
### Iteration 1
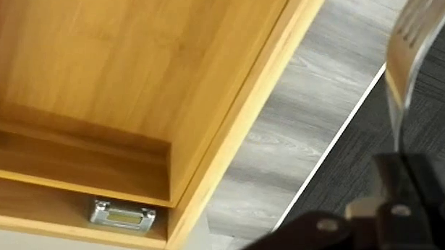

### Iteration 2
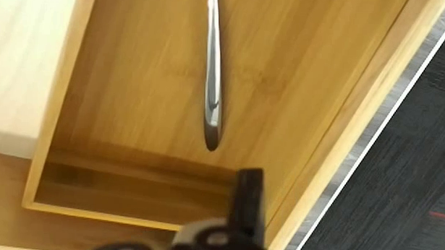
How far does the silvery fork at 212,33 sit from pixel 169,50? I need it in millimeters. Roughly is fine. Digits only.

30

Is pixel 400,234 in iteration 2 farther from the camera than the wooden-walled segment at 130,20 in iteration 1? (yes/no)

yes

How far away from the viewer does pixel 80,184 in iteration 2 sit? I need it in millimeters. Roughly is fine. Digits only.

360

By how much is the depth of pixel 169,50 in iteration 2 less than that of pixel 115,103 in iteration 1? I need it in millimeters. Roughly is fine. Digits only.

55

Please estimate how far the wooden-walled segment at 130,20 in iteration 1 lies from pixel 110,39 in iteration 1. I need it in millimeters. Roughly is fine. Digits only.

20

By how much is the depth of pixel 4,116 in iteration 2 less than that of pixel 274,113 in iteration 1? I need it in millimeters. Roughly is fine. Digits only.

986

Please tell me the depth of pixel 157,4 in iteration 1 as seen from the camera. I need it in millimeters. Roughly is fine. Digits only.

361

